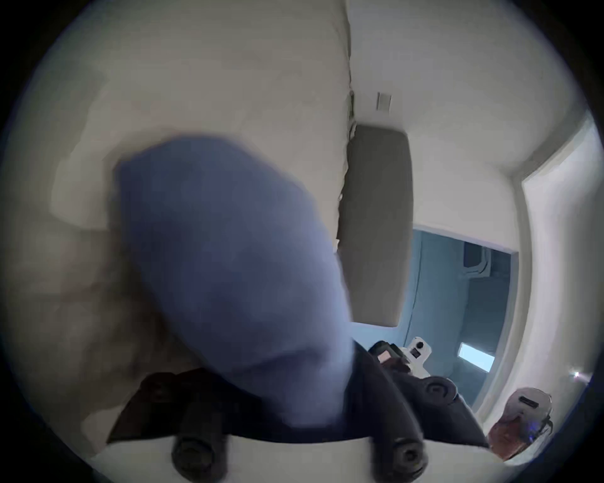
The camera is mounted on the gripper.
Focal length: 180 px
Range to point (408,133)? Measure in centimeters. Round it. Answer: 118 centimeters
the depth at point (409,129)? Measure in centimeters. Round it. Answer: 114 centimeters
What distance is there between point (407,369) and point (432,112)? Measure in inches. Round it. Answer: 63 inches
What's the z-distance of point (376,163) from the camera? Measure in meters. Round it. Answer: 1.14 meters
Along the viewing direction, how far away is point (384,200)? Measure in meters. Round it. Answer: 1.07 meters
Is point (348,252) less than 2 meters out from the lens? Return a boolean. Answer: true
